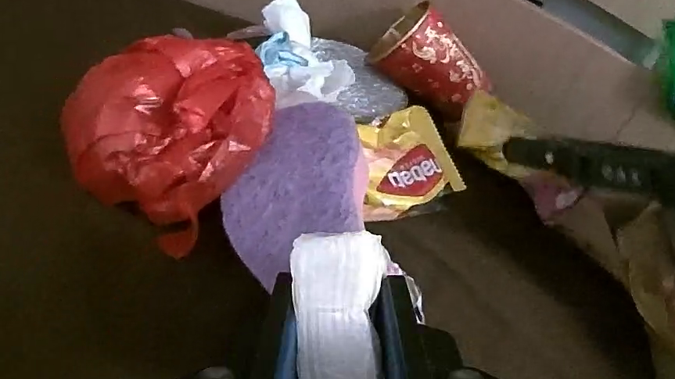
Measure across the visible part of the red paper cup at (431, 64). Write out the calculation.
True size ≈ 5.6 cm
Edges: (407, 91), (457, 37)
Size in pixels = √((457 - 407)² + (91 - 37)²) = 74 px
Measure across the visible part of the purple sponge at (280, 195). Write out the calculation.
True size ≈ 7.2 cm
Edges: (225, 232), (359, 143)
Size in pixels = √((359 - 225)² + (232 - 143)²) = 161 px
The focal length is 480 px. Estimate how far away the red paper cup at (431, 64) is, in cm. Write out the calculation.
Distance = focal length · true size / size in pixels = 480 · 5.6 / 74 = 36.3 cm
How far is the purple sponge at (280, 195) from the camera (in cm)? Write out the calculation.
Distance = focal length · true size / size in pixels = 480 · 7.2 / 161 = 21.5 cm
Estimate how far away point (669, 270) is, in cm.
24.1
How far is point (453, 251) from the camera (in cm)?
27.6
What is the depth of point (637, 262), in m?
0.342
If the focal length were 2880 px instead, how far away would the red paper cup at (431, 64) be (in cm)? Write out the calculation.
Distance = focal length · true size / size in pixels = 2880 · 5.6 / 74 = 217.9 cm
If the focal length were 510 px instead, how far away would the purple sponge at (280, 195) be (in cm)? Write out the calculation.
Distance = focal length · true size / size in pixels = 510 · 7.2 / 161 = 22.8 cm
